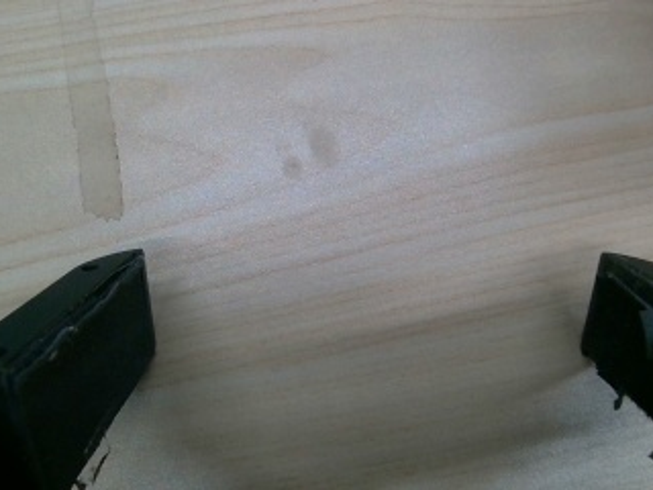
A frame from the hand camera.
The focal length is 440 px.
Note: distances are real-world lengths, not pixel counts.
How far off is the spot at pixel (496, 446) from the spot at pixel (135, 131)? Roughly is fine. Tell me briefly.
Around 109 millimetres.
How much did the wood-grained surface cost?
Can't tell from the photo.
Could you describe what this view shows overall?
A pale, wood-grained surface fills most of the view, with a brownish strip-like mark at the upper left and a couple of faint smudges near the upper middle. Two dark gripper fingers reach in from the lower left and the right edge. Nothing is being held between them.
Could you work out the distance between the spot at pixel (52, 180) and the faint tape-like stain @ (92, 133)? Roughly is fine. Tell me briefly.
Close to 15 millimetres.
